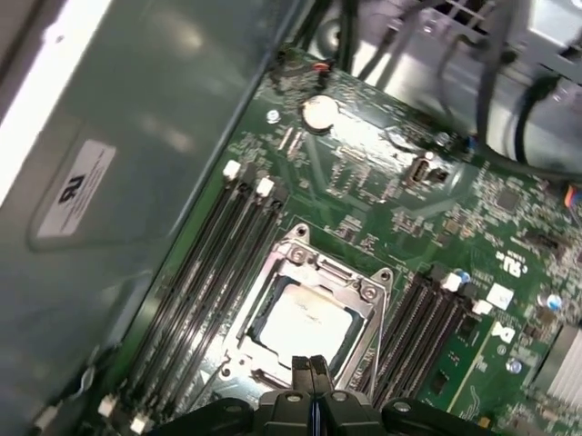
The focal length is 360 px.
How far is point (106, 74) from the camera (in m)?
0.089
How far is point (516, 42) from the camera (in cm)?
13.9
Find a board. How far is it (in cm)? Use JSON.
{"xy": [375, 220], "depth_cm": 21.2}
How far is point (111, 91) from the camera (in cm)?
9.4
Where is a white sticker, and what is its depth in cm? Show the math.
Position in the image: (69, 206)
Opposite edges: (53, 236), (102, 143)
Size in the image = sqrt((102 - 53)^2 + (236 - 143)^2) = 105 px
Real size: about 3.0 cm
Depth = focal length * real size / size in the image = 360 * 3.0 / 105 = 10.3 cm
